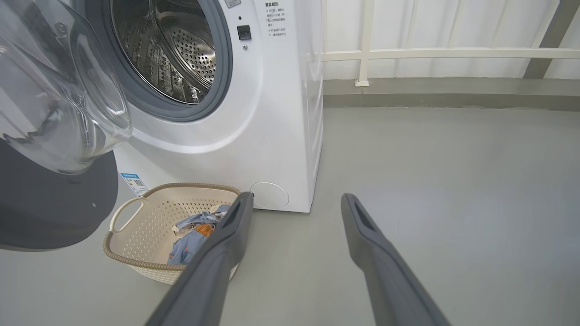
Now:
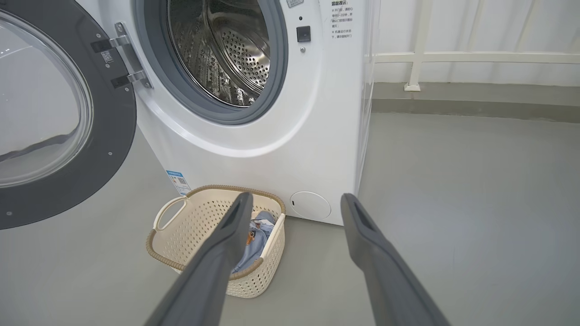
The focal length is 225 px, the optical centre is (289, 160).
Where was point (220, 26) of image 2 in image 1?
[169, 25]
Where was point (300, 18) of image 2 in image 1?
[239, 17]
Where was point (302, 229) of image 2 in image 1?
[264, 219]
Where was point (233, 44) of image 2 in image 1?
[184, 43]
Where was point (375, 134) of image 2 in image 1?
[331, 128]
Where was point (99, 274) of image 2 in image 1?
[54, 285]
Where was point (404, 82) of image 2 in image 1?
[355, 79]
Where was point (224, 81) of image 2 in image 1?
[178, 80]
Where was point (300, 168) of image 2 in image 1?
[254, 160]
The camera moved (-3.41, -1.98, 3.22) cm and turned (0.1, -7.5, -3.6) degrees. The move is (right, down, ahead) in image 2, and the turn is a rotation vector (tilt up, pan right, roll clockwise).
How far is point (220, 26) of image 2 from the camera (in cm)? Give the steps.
Match in image 1: (169, 25)
Lens distortion: small
With the camera's turn undone = (169, 25) rotated by (-0.1, 7.5, 3.6) degrees = (213, 27)
Disparity in x = 213 − 220 = -7 px, too small to triangulate
Depth ≈ 58.9 cm
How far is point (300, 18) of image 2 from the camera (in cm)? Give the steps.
Match in image 1: (239, 17)
Lens distortion: small
With the camera's turn undone = (239, 17) rotated by (-0.1, 7.5, 3.6) degrees = (278, 18)
Disparity in x = 278 − 300 = -22 px
Pixels from centre = 278 − 289 = -11 px
Depth = (focal length × move right − pixels from centre × move ahead) / disparity = (225 × (-3.41) − (-11) × 3.22) / (-22) = (-767.25 − (-35.42)) / (-22) = -731.83 / (-22) = 33.3 cm
